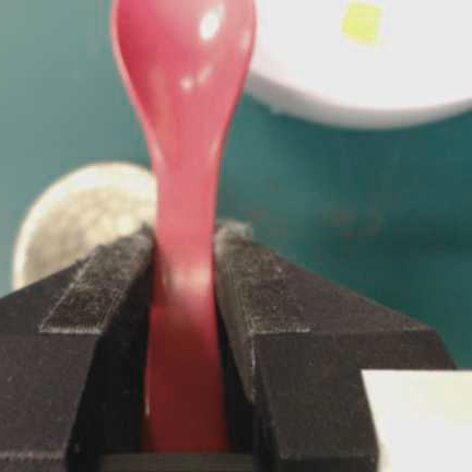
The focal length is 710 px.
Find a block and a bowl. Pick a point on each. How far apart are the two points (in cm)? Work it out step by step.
Block: pixel (361, 22), depth ~ 27.5 cm
Bowl: pixel (440, 69), depth ~ 27.0 cm
Offset in the image plane ~ 3.5 cm
Depth offset = 27.5 - 27.0 = 0.5 cm
Straight-line distance = sqrt(offset in the image plane**2 + depth offset**2) = sqrt(3.5**2 + 0.5**2) = 3.5 cm
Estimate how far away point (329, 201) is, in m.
0.267
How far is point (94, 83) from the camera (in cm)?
29.8
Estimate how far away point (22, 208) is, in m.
0.275
